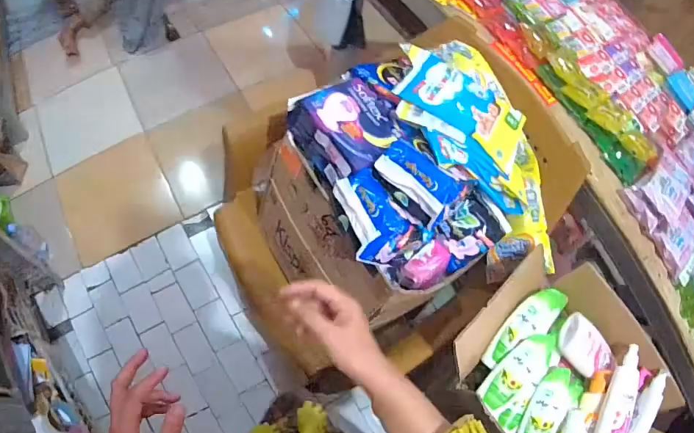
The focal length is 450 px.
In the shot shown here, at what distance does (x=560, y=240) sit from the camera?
143.5 centimetres

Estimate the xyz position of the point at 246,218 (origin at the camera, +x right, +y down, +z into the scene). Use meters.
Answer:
(-0.227, 0.004, 1.002)

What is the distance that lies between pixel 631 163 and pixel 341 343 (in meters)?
0.724

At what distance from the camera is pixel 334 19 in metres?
1.176

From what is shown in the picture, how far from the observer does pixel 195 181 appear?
2490 millimetres

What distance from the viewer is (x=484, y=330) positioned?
2.352 ft

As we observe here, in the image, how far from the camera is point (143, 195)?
4.645ft

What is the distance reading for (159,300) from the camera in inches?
51.66

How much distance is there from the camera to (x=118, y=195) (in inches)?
55.66

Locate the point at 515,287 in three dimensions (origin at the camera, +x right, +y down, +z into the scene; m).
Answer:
(0.289, 0.119, 0.724)

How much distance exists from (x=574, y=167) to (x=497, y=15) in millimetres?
372

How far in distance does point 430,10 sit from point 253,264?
2.205 feet

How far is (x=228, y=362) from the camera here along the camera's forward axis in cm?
127.8

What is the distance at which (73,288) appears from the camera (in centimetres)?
126.5

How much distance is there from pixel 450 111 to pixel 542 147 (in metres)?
0.229

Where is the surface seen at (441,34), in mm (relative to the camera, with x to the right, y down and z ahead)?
(197, -365, 846)
